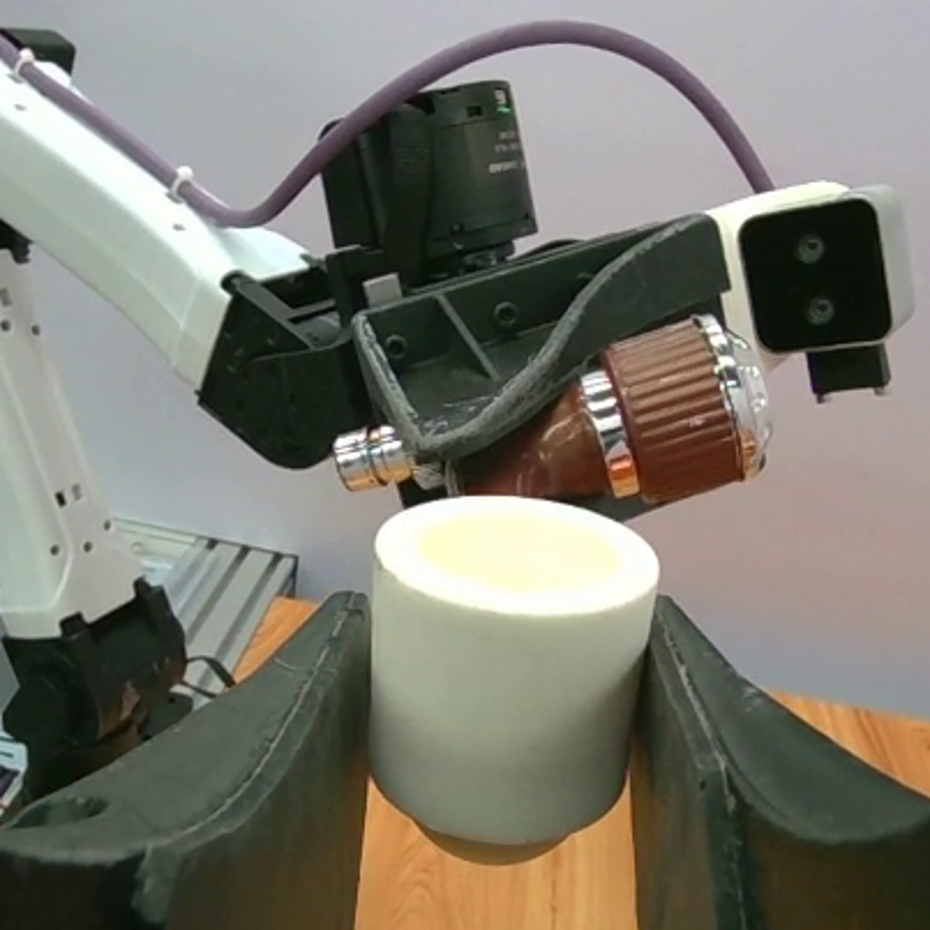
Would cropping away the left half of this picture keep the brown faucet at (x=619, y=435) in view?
yes
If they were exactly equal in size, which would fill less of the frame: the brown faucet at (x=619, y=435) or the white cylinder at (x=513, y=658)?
the brown faucet
